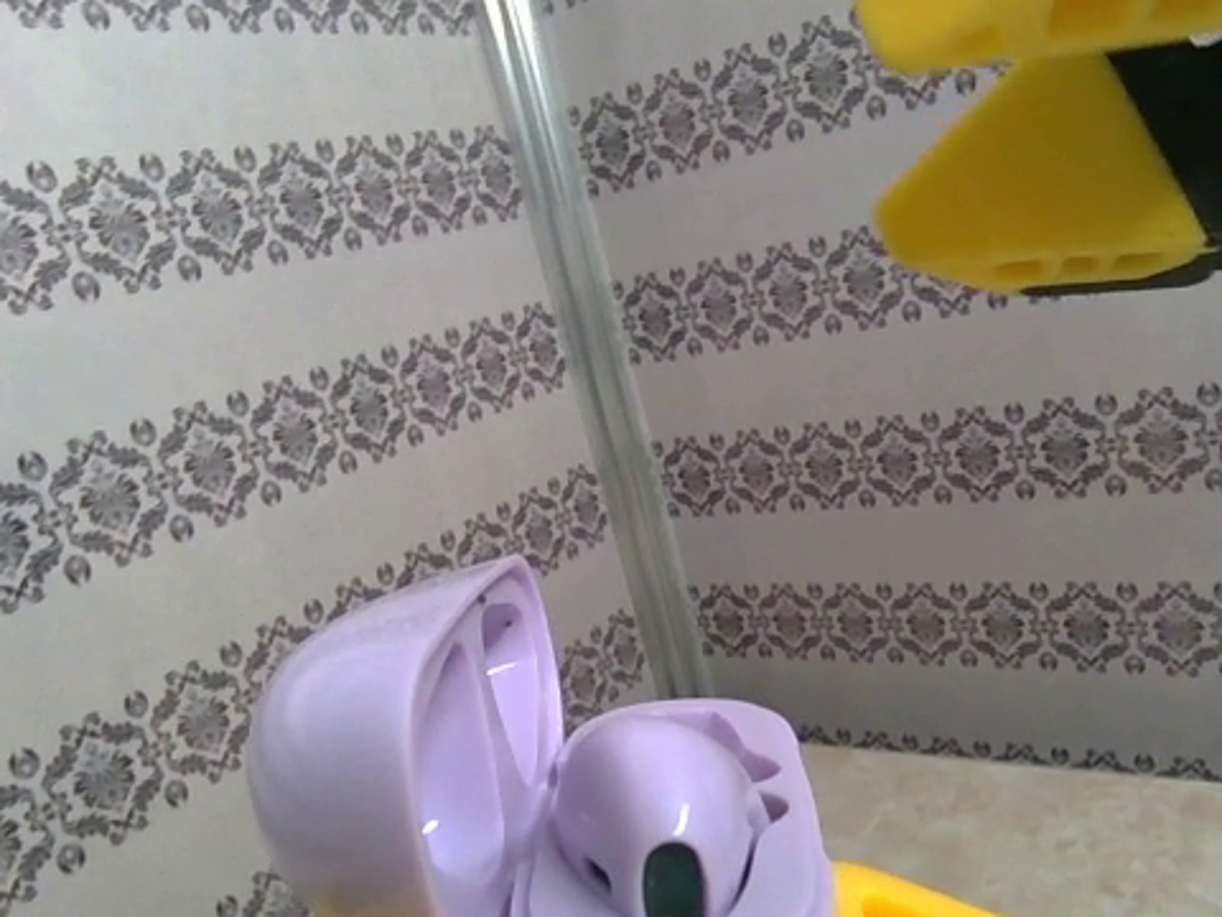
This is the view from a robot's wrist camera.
[request] So how far is the seated earbud located at (658, 808) from the lilac charging case located at (413, 775)?
[reply] 1.5 centimeters
[request] Set the gripper width for the seated earbud located at (658, 808): how wide is it?
(1) 2.8 centimeters (2) 1.4 centimeters
[reply] 2
